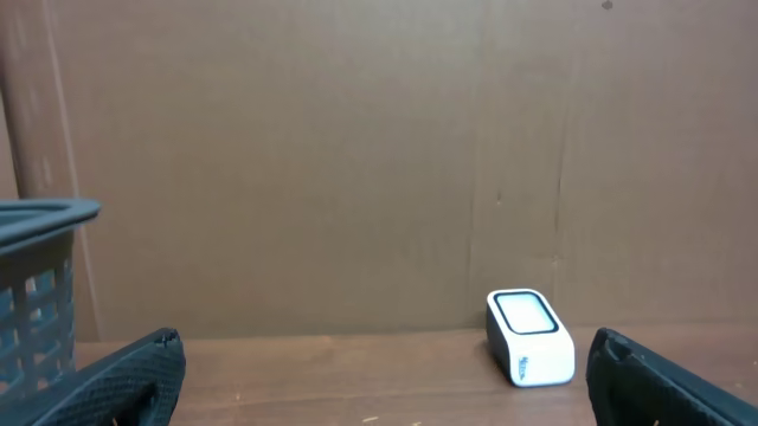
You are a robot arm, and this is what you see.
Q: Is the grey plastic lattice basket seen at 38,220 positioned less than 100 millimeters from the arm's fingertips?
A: no
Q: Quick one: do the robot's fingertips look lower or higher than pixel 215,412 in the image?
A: higher
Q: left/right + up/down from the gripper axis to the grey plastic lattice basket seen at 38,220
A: left 202 millimeters / down 30 millimeters
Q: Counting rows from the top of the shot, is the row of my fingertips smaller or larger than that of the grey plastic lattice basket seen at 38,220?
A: larger
